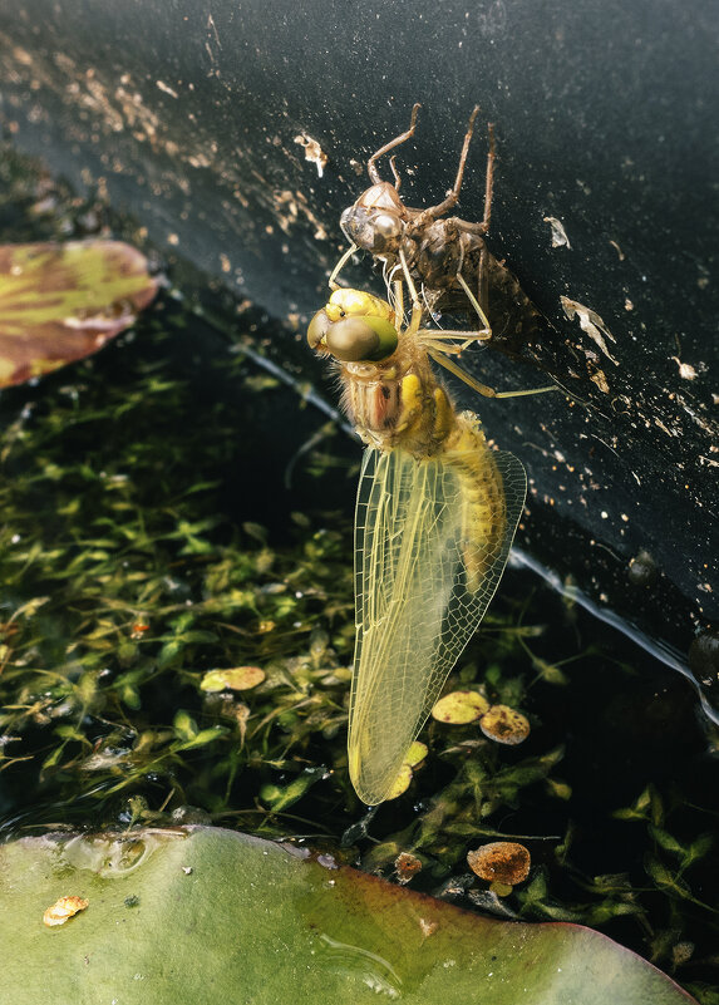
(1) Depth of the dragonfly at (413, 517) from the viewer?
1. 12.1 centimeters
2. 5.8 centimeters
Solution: 1. 12.1 centimeters
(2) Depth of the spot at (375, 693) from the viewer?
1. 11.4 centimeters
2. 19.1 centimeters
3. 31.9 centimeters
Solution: 1. 11.4 centimeters
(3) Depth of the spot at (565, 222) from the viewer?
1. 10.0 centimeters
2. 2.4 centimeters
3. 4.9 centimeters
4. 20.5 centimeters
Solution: 1. 10.0 centimeters
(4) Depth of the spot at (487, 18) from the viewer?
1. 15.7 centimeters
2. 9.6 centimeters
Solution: 2. 9.6 centimeters
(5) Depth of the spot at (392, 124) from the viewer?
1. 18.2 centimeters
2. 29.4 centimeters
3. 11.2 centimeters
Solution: 3. 11.2 centimeters
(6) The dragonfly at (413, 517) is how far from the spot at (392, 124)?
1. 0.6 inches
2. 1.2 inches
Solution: 2. 1.2 inches
